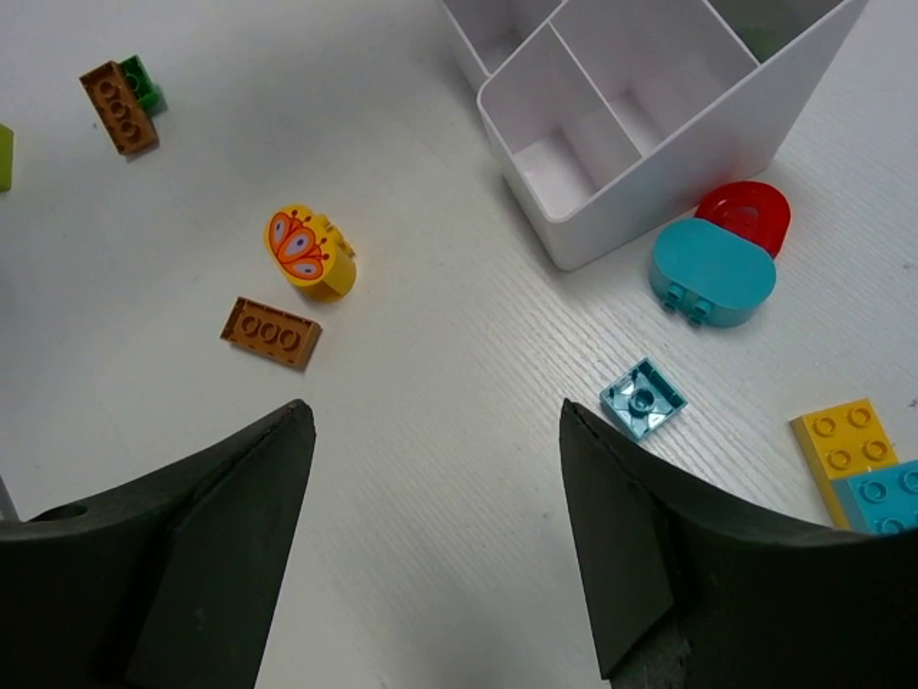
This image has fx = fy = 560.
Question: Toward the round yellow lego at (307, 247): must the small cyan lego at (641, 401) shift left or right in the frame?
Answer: left

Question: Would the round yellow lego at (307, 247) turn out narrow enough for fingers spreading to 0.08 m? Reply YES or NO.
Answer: YES

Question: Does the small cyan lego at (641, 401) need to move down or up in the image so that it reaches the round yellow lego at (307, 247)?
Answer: up

